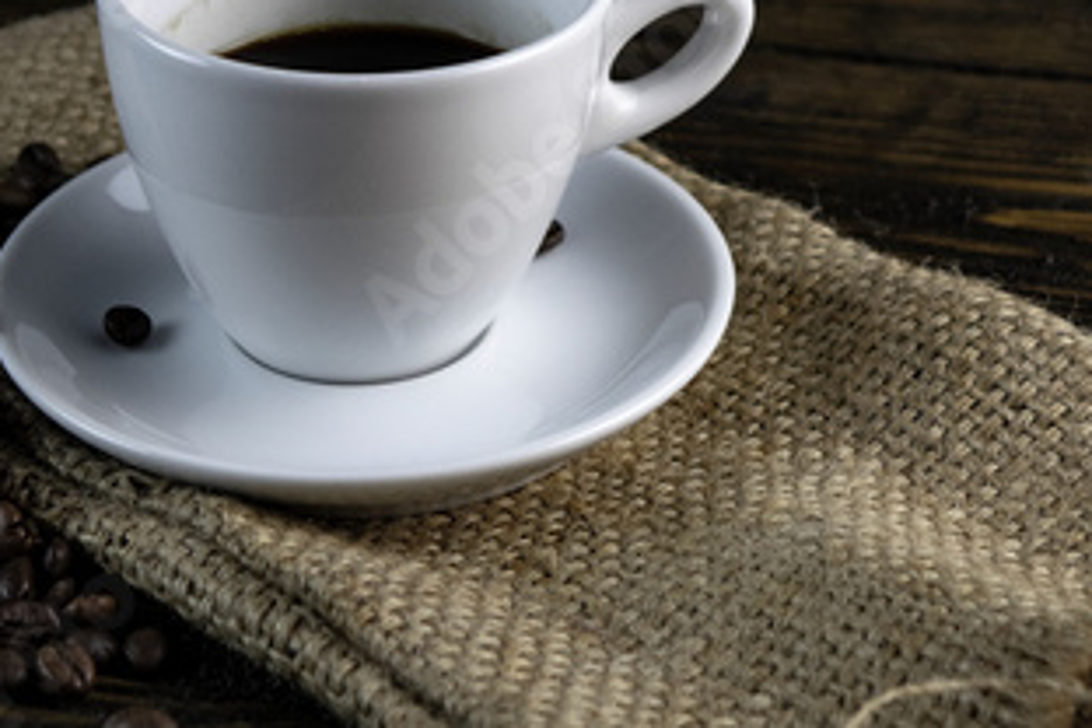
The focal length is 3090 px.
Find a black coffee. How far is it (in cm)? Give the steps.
Location: (362, 50)
Edges: (222, 54), (498, 50)
Size in the image = √((498 − 222)² + (54 − 50)²) = 276 px
True size ≈ 5.1 cm
Depth = focal length × true size ÷ size in the image = 3090 × 5.1 ÷ 276 = 57.1 cm
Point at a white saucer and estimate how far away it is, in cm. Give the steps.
Location: (390, 432)
Edges: (5, 362), (719, 334)
Size in the image = √((719 − 5)² + (362 − 334)²) = 715 px
True size ≈ 12.5 cm
Depth = focal length × true size ÷ size in the image = 3090 × 12.5 ÷ 715 = 54.0 cm
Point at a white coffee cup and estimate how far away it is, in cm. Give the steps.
Location: (404, 148)
Edges: (131, 155), (747, 8)
Size in the image = √((747 − 131)² + (155 − 8)²) = 633 px
True size ≈ 10.9 cm
Depth = focal length × true size ÷ size in the image = 3090 × 10.9 ÷ 633 = 53.2 cm
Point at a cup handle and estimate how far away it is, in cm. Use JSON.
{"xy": [687, 61], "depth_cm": 56.4}
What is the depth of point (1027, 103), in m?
0.695
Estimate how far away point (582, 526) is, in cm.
52.1
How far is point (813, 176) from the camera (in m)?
0.659
